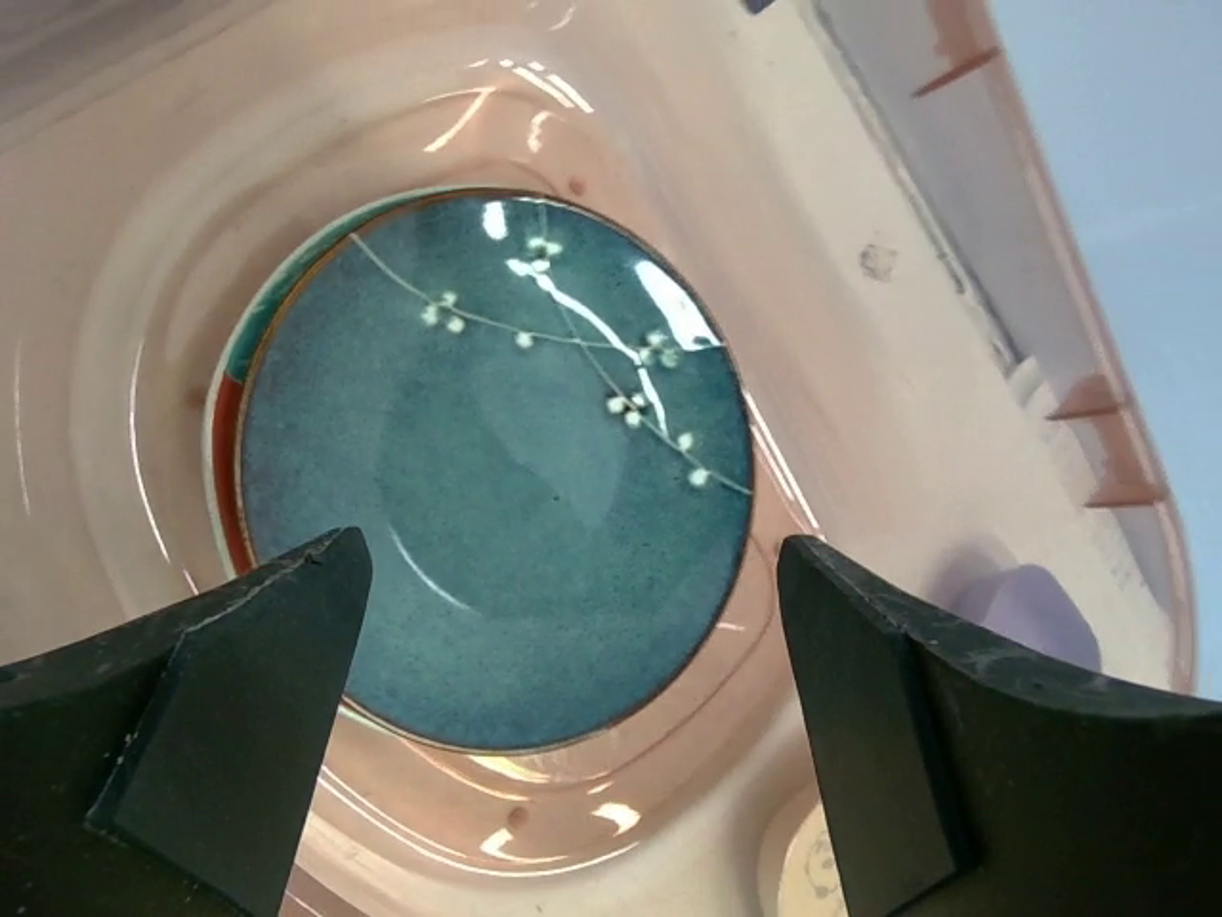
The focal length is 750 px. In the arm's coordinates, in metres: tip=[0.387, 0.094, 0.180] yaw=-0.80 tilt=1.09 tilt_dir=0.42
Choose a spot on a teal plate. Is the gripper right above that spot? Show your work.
Teal plate: at (485, 383)
Spot straight below the gripper: (352, 544)
Error right in the picture ≈ 0.043 m
Error up in the picture ≈ 0.063 m
Picture right, in the arm's axes = (cos(yaw), sin(yaw)) = (cos(-0.80), sin(-0.80)) = (0.697, -0.717)
Picture up, in the arm's axes = (-sin(yaw), cos(yaw)) = (0.717, 0.697)
Move = error right × picture right + error up × picture up = 0.043 × (0.697, -0.717) + 0.063 × (0.717, 0.697) = (0.075, 0.013) m
New position = tip + move = (0.387, 0.094) + (0.075, 0.013) = (0.462, 0.107) m
Distance to move = √(0.075² + 0.013²) = 0.076 m
Lined up (within 0.02 m)? 0.076 ≥ 0.02, so no
